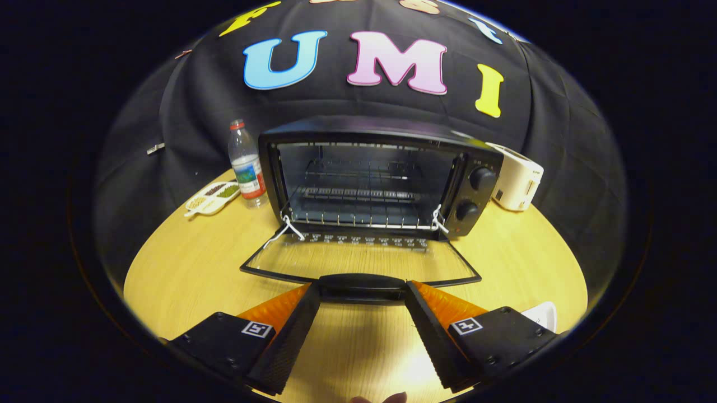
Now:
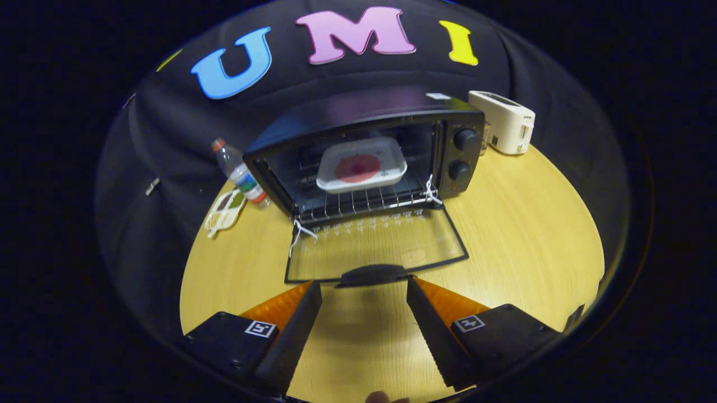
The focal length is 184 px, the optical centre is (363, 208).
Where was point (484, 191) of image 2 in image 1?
[482, 237]
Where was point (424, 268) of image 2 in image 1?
hidden
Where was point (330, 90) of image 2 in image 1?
[357, 114]
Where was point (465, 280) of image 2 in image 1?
hidden
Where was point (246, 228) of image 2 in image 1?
[227, 220]
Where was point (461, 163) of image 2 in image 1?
[471, 203]
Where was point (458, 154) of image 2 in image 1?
[471, 193]
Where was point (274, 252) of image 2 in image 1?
[247, 253]
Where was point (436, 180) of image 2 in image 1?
[444, 211]
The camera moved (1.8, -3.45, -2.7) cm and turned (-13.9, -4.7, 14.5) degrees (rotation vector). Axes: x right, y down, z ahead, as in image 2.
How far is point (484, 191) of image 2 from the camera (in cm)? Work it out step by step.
Same point in image 1: (482, 237)
Lens distortion: too large to triangulate
Depth ≈ 33.6 cm
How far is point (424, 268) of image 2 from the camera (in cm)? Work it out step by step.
Same point in image 1: hidden, so can't triangulate
Depth ≈ 24.9 cm
